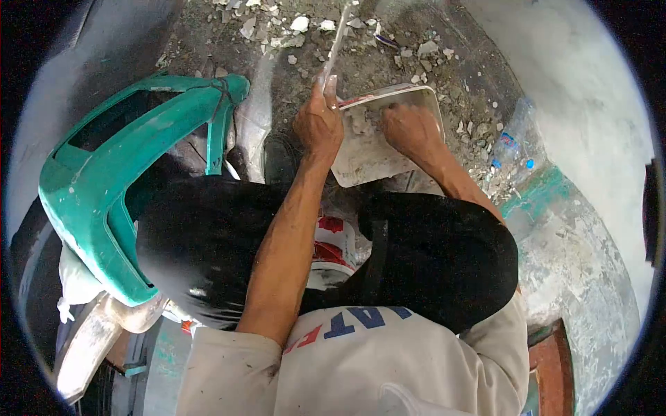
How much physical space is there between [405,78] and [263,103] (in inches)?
13.48

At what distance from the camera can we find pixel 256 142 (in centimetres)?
52.0

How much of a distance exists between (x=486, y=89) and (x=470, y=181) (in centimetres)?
33.4

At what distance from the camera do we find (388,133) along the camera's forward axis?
1.118 feet

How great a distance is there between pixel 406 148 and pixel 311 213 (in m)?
0.185

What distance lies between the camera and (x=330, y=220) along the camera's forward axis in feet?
2.243

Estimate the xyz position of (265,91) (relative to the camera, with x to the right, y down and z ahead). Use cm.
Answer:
(-16.6, -29.0, 43.3)

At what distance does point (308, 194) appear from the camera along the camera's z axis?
321 millimetres

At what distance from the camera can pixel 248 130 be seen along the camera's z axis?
500mm

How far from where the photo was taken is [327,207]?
2.238 ft

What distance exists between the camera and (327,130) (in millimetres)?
325

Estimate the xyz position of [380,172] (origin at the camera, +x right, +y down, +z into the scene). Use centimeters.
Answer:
(9.7, -8.5, 44.6)

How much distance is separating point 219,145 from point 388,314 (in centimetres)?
46.0

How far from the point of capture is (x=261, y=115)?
472 mm

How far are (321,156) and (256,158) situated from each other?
296 mm

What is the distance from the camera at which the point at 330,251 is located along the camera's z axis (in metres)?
0.586

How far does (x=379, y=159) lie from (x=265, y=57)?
14.27 inches

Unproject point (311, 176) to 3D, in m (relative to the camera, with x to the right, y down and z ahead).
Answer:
(-0.036, -0.056, 0.328)
